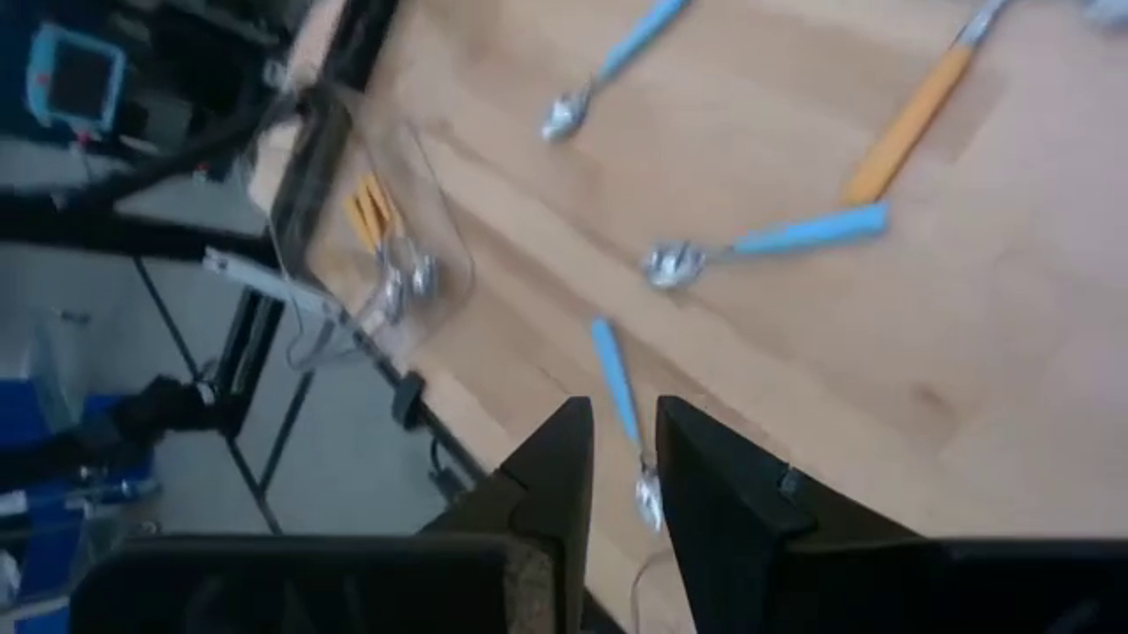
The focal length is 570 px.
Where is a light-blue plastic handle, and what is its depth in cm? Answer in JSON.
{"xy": [839, 228], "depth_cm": 33.2}
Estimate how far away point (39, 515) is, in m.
2.96
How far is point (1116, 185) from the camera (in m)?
0.27
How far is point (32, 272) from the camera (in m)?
4.67
